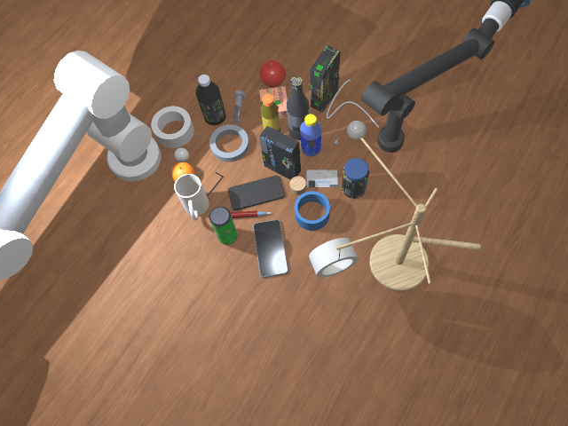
Q1. Check whether the distance from the camera to point (x=46, y=168) is below 2m.
A1. yes

Q2. Looking at this photo, what's the depth of the jar at (x=355, y=177)? Use m.
A2. roughly 1.4m

Q3. depth from camera for the bottle at (x=296, y=107)
Use m.
A3. roughly 1.4m

Q4. How far into the scene is the marker at (x=248, y=214), counting from the camera? Use m.
A4. roughly 1.5m

Q5. What depth does the camera see point (x=70, y=120) at? Use m.
A5. roughly 1.2m

Q6. What's the camera depth reading for point (x=510, y=134)? Use m.
A6. roughly 1.5m

Q7. How far does point (x=265, y=98) lie from the point of view of this shot? Use m.
A7. roughly 1.5m

